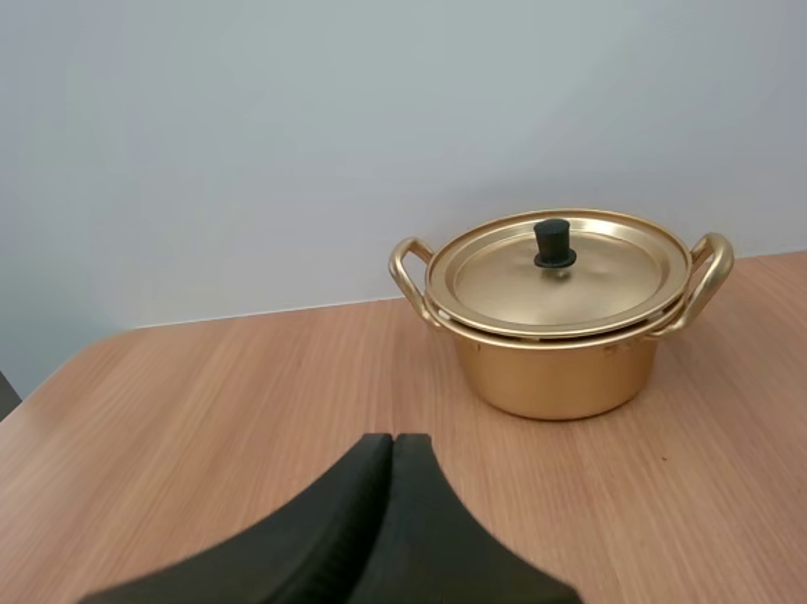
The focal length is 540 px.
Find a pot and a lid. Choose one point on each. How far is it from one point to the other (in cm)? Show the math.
Pot: pixel (557, 302), depth ~ 31.7 cm
Lid: pixel (563, 272), depth ~ 34.3 cm
Difference across the image ~ 2.1 cm
Depth difference = 34.3 - 31.7 = 2.6 cm
Total distance = sqrt(difference across the image**2 + depth difference**2) = sqrt(2.1**2 + 2.6**2) = 3.3 cm
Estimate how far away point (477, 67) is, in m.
0.411
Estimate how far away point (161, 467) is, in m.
0.342
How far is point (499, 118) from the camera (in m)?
0.431
